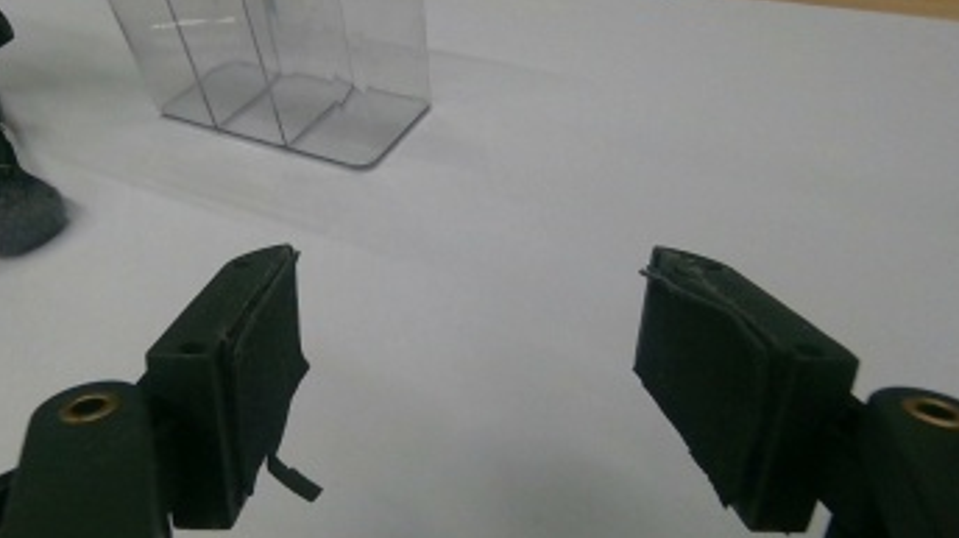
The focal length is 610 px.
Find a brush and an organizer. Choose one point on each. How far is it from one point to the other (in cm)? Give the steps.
Brush: at (1, 179), depth ≈ 23.0 cm
Organizer: at (271, 48), depth ≈ 22.5 cm
Difference in the image plane ≈ 11.5 cm
Depth difference = 23.0 − 22.5 = 0.5 cm
Straight-line distance = √(difference in the image plane² + depth difference²) = √(11.5² + 0.5²) = 11.5 cm
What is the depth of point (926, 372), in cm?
17.4
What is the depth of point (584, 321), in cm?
19.4
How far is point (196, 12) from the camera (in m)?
0.23
